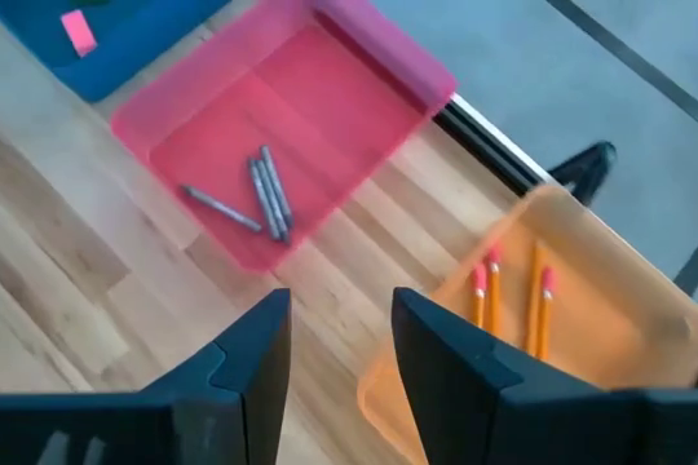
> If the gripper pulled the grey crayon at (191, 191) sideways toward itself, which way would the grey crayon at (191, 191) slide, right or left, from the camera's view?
right
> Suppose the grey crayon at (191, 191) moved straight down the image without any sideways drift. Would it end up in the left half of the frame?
yes
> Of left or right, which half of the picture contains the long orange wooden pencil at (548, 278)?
right
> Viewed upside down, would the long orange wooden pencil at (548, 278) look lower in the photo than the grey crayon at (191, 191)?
no
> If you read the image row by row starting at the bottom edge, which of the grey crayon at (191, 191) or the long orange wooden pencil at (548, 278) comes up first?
the long orange wooden pencil
